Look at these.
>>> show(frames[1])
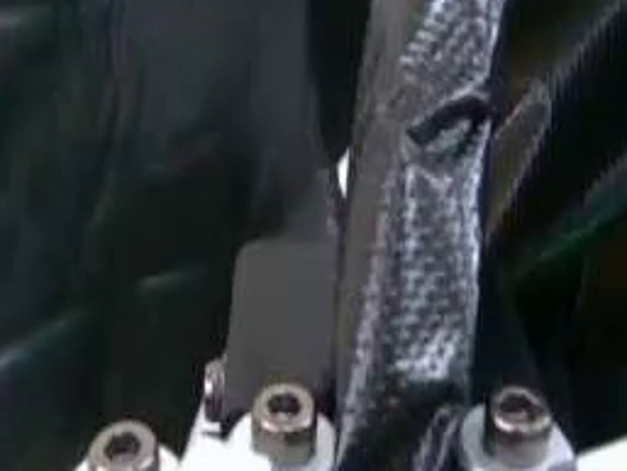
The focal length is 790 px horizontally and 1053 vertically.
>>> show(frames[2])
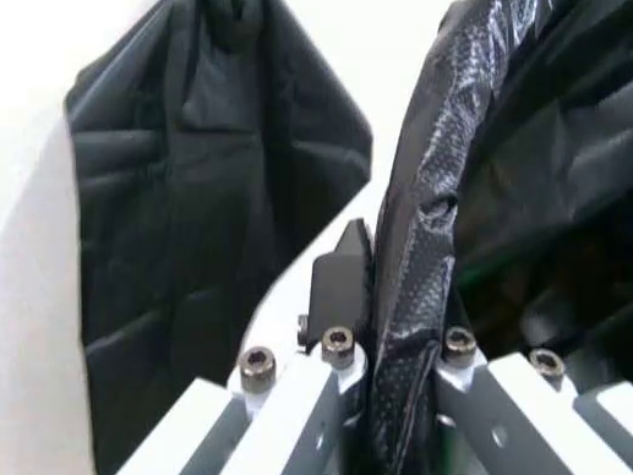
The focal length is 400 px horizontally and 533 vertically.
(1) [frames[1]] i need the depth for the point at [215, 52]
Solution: The point at [215, 52] sits about 371 mm away.
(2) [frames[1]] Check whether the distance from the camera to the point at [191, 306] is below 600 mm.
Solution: Yes
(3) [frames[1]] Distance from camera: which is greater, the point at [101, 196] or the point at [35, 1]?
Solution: That's the point at [101, 196].
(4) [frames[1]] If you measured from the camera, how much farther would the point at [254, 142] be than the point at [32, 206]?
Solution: The gap is 80 mm.
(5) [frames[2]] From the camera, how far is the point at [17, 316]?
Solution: About 350 mm from the camera.
